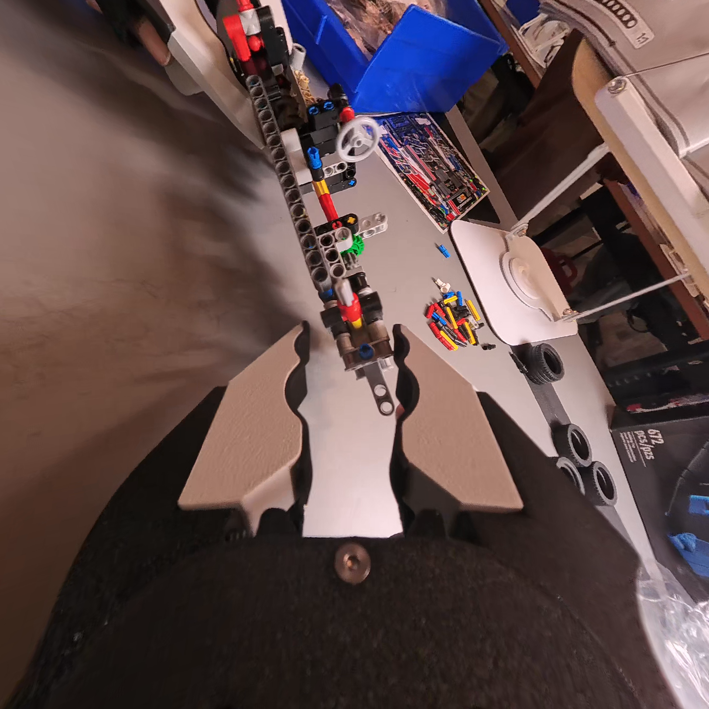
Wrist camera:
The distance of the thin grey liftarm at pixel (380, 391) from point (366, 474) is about 0.076 m.
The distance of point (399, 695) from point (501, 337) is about 0.328 m.
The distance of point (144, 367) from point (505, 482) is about 0.162 m.
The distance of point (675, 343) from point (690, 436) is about 1.271 m.
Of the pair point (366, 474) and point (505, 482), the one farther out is point (366, 474).
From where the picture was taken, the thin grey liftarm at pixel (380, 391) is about 0.141 m away.
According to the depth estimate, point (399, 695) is 0.037 m from the camera.
